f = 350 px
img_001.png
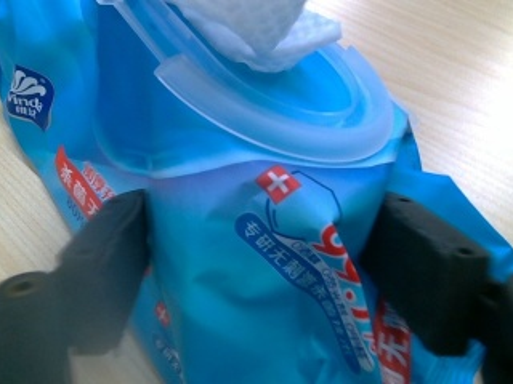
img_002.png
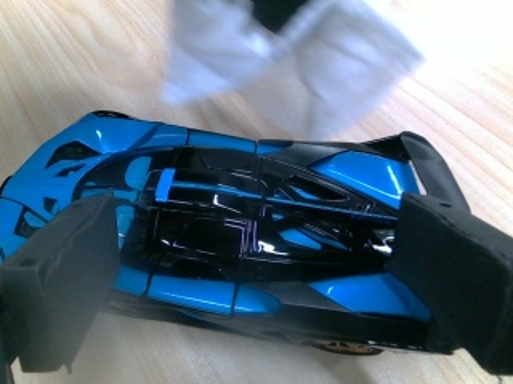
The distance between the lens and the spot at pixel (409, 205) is eight centimetres.
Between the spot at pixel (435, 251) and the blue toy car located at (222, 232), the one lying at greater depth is the blue toy car located at (222, 232).
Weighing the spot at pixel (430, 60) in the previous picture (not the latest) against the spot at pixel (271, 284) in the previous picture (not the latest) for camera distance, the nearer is the spot at pixel (271, 284) in the previous picture (not the latest).
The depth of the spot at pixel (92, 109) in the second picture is sixteen centimetres.
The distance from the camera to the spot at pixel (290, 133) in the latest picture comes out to sixteen centimetres.
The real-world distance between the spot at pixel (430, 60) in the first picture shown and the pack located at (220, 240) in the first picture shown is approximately twenty-four centimetres.
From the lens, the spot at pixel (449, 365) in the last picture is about twelve centimetres away.
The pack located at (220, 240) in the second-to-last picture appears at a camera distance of seven centimetres.
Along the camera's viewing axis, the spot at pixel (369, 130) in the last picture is seventeen centimetres out.
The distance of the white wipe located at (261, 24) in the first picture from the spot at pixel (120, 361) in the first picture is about eleven centimetres.
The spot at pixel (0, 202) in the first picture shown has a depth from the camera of fourteen centimetres.
